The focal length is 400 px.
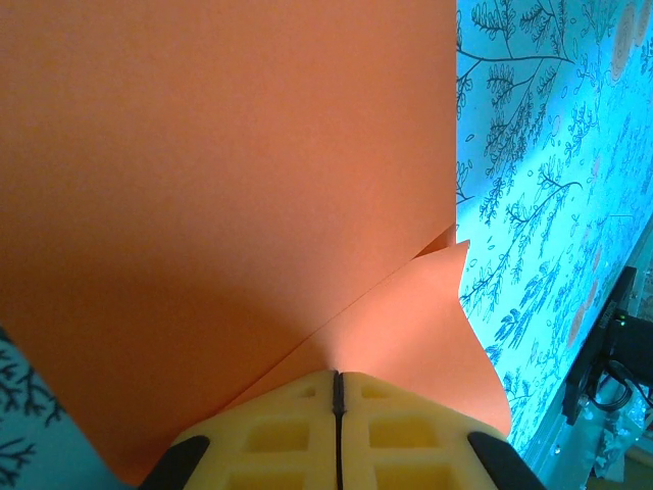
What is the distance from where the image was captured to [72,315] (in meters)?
0.051

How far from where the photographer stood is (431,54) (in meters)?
0.092

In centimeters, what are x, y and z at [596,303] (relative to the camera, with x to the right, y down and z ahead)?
(24.7, 5.4, 36.5)

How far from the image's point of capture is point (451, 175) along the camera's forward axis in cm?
11.2

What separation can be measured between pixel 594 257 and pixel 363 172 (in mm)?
294

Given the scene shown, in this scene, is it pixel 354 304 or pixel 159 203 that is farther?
pixel 354 304

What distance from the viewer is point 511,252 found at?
0.165 metres

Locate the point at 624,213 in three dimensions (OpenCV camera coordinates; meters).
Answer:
(0.268, -0.029, 0.357)

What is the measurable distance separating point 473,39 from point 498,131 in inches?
1.33

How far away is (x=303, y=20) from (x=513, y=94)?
3.65 inches

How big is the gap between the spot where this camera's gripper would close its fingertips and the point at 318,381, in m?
0.013

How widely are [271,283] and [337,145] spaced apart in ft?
0.097

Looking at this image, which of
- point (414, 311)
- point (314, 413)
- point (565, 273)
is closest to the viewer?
point (314, 413)

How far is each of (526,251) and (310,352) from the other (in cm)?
13.4

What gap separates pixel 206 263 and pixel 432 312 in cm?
7.6

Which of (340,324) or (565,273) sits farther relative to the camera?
(565,273)

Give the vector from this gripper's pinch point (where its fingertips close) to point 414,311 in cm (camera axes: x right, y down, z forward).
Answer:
(2.2, -1.6, 1.8)

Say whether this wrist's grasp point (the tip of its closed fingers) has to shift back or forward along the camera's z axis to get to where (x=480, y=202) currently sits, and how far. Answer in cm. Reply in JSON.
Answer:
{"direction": "forward", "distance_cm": 3.8}

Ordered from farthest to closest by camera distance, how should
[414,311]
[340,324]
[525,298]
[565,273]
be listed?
[565,273], [525,298], [414,311], [340,324]

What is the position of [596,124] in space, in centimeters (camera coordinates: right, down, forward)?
(14.5, -6.6, 21.4)

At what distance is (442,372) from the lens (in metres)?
0.125

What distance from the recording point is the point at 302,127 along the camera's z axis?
0.071 m

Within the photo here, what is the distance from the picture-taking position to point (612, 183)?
286 mm

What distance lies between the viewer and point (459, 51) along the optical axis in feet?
0.332

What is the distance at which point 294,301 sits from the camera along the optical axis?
0.079m

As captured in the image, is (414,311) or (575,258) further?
(575,258)

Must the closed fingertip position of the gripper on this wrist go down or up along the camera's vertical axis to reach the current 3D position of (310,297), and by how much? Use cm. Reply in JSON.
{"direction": "up", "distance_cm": 2.4}
